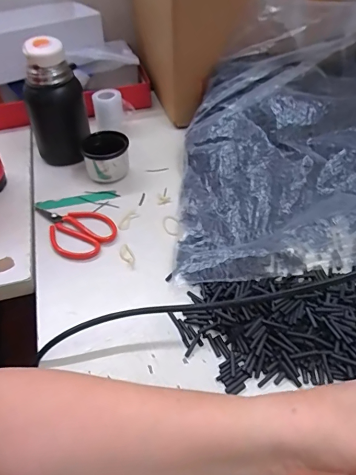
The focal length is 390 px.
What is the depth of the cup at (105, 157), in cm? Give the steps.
Edges: (106, 130), (106, 183)
Actual span ≈ 7.8 cm
Span in the image = 183 - 130 = 53 px
Depth = focal length · actual span / span in the image = 390 · 7.8 / 53 = 57.4 cm
